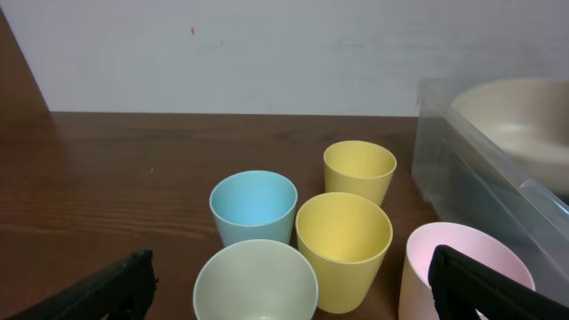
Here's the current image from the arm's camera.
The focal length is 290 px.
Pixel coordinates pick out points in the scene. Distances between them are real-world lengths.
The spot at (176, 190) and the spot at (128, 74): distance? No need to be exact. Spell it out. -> Thirteen inches
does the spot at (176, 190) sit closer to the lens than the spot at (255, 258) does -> Nope
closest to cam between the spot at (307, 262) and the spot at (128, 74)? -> The spot at (307, 262)
